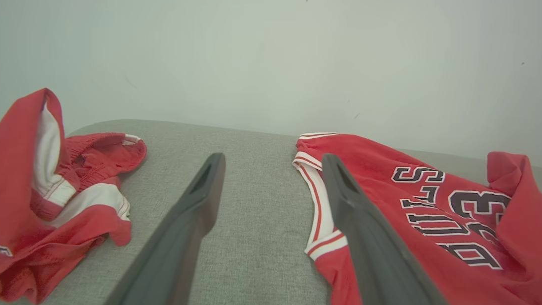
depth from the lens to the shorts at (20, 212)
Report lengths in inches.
6.3 in.
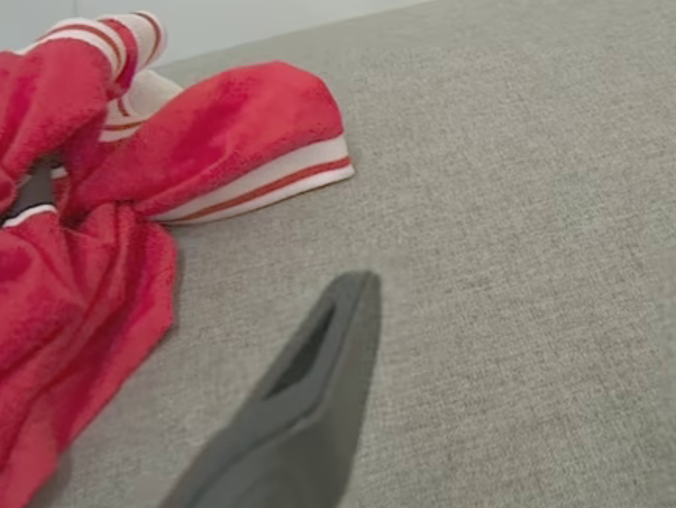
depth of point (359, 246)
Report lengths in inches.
10.3 in.
